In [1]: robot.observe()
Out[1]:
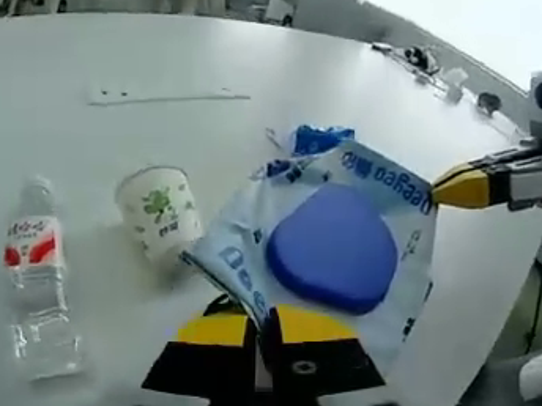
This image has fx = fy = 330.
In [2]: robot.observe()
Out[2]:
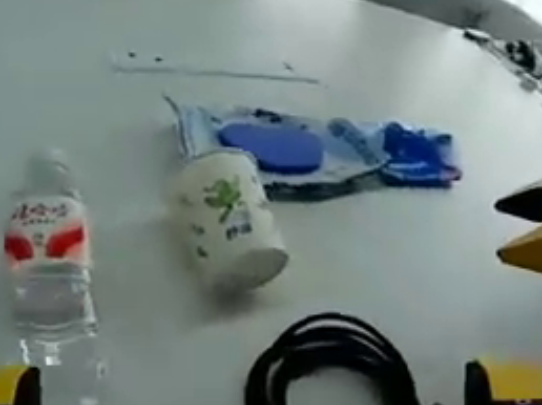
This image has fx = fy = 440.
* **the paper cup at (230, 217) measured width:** 61 mm
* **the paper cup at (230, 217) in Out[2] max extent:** 97 mm
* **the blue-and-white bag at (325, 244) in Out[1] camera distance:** 168 mm
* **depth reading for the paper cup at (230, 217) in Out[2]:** 270 mm
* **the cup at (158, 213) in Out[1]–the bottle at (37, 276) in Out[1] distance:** 112 mm
